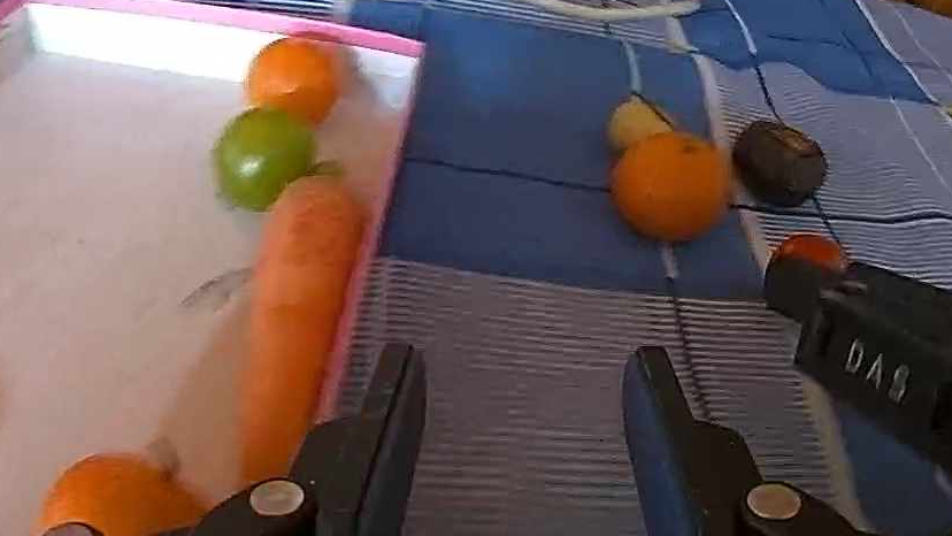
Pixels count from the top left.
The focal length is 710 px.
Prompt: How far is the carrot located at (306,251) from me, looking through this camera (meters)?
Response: 0.172

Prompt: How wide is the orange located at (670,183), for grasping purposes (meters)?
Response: 0.039

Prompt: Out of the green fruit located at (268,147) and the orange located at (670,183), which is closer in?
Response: green fruit

